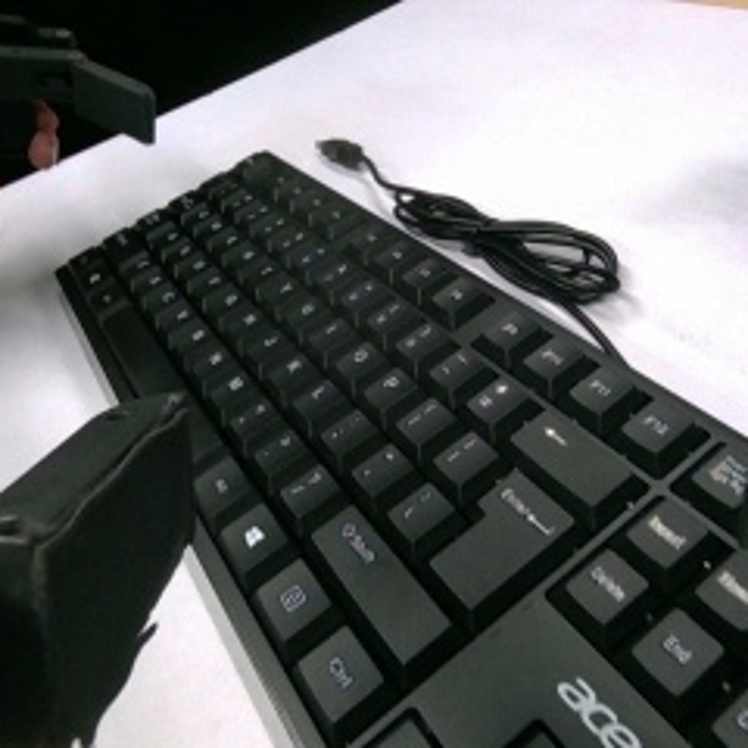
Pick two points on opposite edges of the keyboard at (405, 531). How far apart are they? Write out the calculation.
Real size ≈ 13.1 cm
Opposite edges: (232, 620), (673, 394)
Size in pixels = sqrt((673 - 232)^2 + (620 - 394)^2) = 496 px
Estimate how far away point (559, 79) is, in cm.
38.9
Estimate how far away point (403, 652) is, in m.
0.150
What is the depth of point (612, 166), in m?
0.309
